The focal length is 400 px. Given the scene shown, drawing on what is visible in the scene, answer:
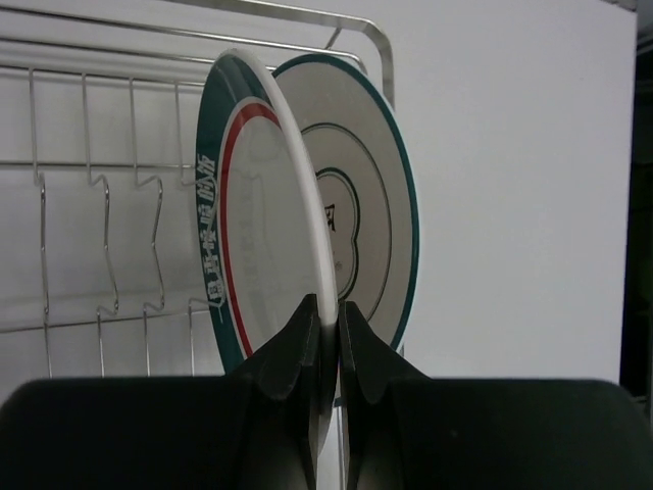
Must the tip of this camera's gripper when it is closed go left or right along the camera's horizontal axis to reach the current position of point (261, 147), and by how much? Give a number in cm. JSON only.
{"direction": "left", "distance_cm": 2.8}

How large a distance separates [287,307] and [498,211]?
1.092ft

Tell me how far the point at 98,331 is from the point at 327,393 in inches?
9.84

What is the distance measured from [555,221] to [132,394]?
520 millimetres

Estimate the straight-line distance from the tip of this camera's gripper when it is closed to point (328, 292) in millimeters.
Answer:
28

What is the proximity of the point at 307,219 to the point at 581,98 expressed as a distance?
19.80 inches

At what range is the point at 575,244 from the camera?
1.586ft

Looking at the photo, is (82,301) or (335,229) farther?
(82,301)

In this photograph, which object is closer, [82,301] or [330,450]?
[82,301]

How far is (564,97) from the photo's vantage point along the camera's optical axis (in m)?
0.47

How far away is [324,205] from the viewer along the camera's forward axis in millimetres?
238

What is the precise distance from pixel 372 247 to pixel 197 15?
25.3 cm

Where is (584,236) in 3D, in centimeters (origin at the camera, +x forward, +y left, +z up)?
(48.9, -30.7, 1.7)

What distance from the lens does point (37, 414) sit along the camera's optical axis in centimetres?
3.2

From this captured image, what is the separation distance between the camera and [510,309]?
44.6cm

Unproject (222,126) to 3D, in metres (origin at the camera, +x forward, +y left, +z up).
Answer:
(0.201, 0.056, 0.062)

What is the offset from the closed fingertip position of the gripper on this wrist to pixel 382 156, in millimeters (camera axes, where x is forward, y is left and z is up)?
(36, -25, 64)

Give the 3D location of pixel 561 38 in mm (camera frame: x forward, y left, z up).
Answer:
(469, -269, 250)

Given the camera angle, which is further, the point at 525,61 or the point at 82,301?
the point at 525,61

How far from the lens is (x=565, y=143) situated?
1.557 ft

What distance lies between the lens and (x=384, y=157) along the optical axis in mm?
184

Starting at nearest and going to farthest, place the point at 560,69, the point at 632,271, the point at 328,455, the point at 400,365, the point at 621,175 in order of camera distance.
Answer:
the point at 400,365 < the point at 328,455 < the point at 560,69 < the point at 621,175 < the point at 632,271

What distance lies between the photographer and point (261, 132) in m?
0.17

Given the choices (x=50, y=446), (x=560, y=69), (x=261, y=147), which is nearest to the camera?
(x=50, y=446)

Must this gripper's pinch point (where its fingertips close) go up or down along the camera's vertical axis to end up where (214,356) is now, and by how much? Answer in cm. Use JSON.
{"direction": "down", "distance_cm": 6.6}

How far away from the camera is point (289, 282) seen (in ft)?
0.58

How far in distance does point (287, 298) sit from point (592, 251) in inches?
18.35
